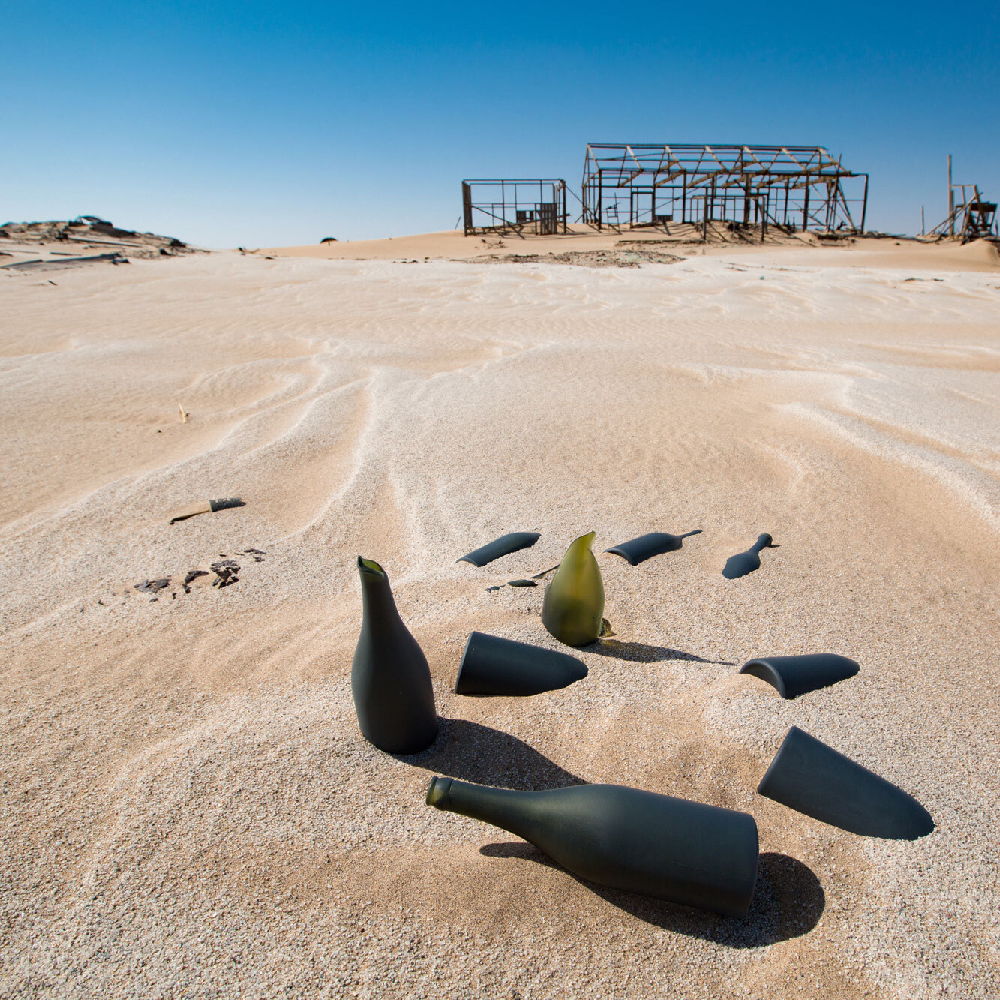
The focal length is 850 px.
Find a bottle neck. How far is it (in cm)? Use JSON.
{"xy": [481, 803], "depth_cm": 70.3}
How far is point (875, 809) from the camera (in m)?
0.777
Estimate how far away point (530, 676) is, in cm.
97.1
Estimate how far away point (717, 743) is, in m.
0.885
